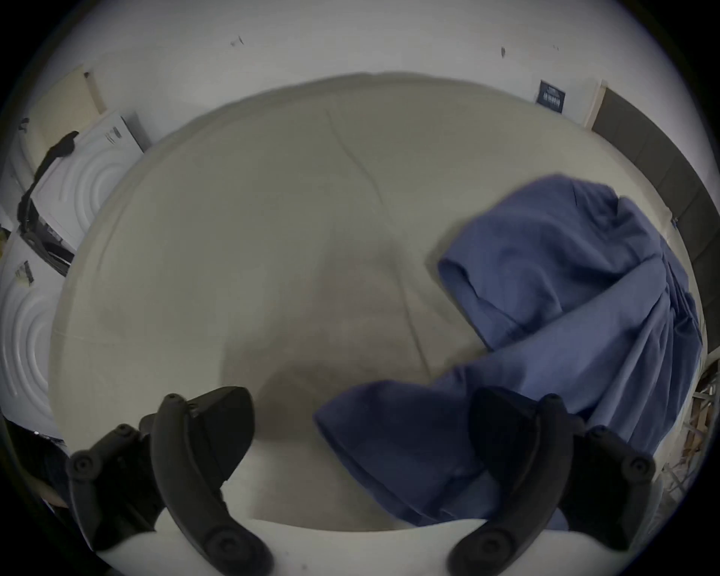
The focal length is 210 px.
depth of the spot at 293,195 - 12.1 centimeters
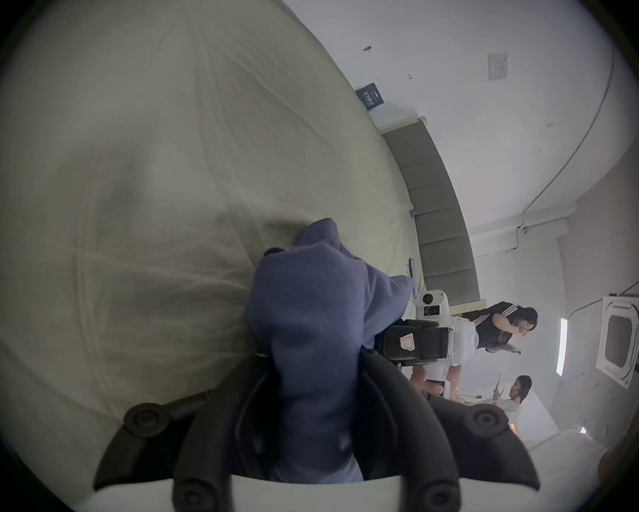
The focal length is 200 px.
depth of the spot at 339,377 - 7.4 centimeters
